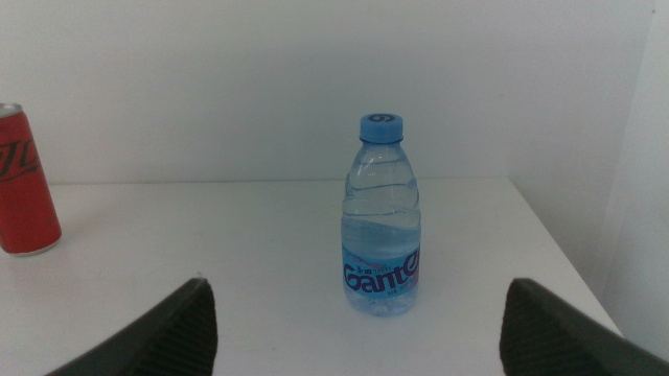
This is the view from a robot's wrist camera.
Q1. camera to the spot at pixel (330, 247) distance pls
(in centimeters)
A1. 49.9 cm.

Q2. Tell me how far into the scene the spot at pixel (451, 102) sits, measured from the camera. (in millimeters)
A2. 610 mm.

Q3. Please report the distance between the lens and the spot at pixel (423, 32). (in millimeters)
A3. 573 mm.

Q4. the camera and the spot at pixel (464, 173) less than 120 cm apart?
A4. Yes.

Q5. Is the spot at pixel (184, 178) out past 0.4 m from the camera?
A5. Yes.

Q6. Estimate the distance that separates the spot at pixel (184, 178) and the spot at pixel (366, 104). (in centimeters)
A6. 27.3 cm.

